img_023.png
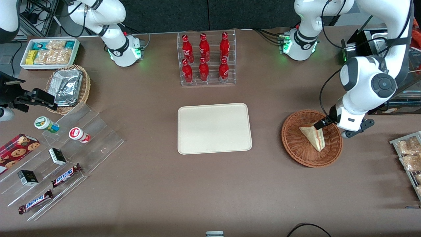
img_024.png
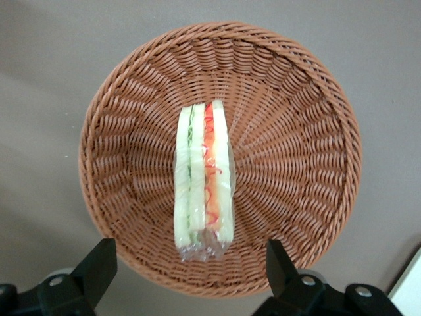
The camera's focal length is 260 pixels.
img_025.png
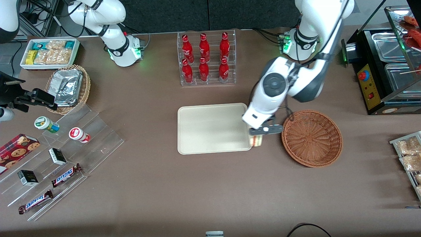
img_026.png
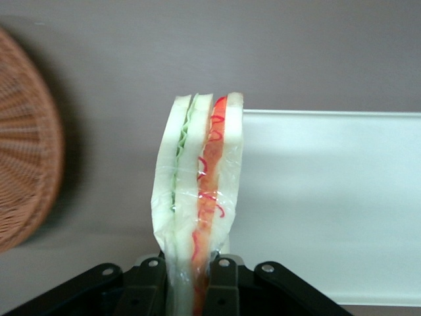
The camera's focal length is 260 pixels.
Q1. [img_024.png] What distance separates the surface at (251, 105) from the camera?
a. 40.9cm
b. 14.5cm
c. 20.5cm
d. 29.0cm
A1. d.

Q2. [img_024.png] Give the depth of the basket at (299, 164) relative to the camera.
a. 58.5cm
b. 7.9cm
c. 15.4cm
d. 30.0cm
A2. d.

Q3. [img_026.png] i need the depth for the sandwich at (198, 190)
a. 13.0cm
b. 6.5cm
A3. a.

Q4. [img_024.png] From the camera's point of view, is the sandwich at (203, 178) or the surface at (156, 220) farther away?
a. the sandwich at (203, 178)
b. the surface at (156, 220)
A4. b.

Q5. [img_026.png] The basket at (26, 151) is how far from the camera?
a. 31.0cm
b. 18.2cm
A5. a.

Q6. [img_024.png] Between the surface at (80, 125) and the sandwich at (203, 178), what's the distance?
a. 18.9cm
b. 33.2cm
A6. a.

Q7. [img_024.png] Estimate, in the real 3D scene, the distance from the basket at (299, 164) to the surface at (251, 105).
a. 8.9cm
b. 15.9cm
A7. a.

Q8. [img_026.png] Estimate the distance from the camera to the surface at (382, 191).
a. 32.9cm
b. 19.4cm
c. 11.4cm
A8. a.

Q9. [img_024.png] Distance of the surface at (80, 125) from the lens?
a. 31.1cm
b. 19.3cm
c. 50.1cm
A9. a.

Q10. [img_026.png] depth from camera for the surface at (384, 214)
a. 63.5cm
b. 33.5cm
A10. b.

